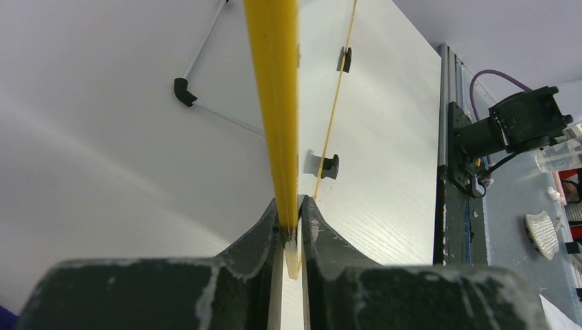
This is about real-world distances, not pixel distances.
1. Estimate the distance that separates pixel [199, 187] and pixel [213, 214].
around 24 millimeters
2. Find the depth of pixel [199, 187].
around 233 millimeters
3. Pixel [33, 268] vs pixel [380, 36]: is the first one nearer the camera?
yes
